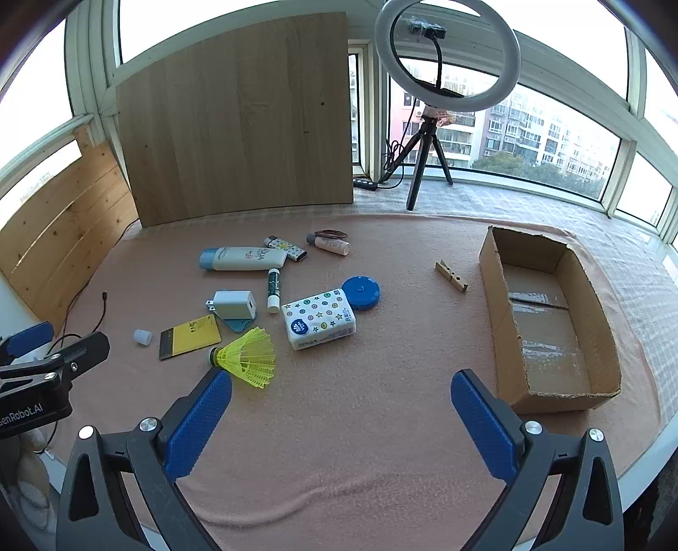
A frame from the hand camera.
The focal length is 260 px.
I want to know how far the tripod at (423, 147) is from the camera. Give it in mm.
~424 mm
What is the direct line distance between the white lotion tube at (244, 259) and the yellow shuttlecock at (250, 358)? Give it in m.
~0.167 m
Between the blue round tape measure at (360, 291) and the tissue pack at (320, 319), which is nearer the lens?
the tissue pack
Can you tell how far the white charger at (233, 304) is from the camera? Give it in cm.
~29.0 cm
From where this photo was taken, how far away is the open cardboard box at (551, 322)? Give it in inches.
~11.0 in
